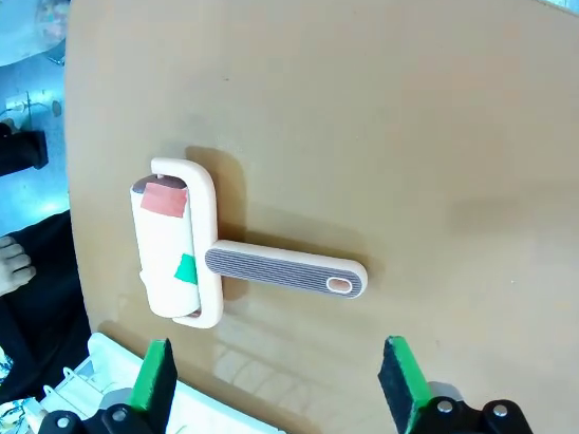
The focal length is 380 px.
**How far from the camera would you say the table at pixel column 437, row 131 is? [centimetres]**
around 20.0 cm

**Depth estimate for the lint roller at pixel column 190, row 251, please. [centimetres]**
around 26.9 cm

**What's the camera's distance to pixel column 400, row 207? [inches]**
around 9.0 in

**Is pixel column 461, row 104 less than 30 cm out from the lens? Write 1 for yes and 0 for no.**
1

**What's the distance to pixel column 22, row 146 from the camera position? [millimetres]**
around 1511 mm

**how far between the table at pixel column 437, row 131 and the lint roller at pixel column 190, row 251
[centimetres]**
around 18.2 cm

